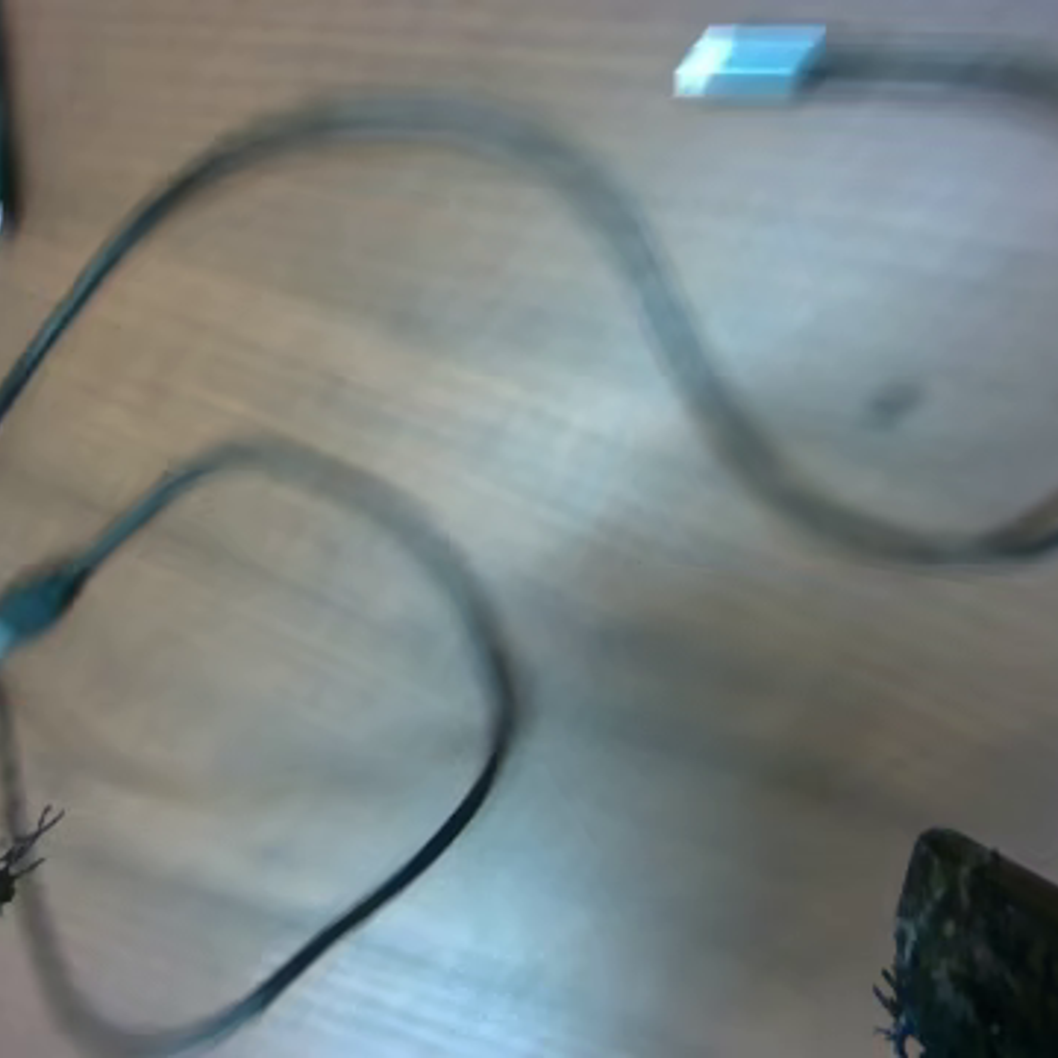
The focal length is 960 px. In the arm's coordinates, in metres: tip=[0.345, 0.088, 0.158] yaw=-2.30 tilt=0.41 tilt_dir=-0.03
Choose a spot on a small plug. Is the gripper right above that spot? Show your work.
Small plug: pixel (27, 606)
Spot straight below the gripper: (615, 584)
Offset right in the picture ≈ -0.188 m
Offset up in the picture ≈ -0.018 m
Picture right, in the arm's axes = (cos(yaw), sin(yaw)) = (cos(-2.30), sin(-2.30)) = (-0.666, -0.746)
Picture up, in the arm's axes = (-sin(yaw), cos(yaw)) = (0.746, -0.666)
Move = offset right · picture right + offset up · picture up = -0.188 · (-0.666, -0.746) + (-0.018) · (0.746, -0.666) = (0.112, 0.152) m
Goal = tip + move = (0.345, 0.088) + (0.112, 0.152) = (0.457, 0.240) m
Distance to move = √(0.112² + 0.152²) = 0.189 m
Lined up (within 0.02 m)? 0.189 ≥ 0.02, so no
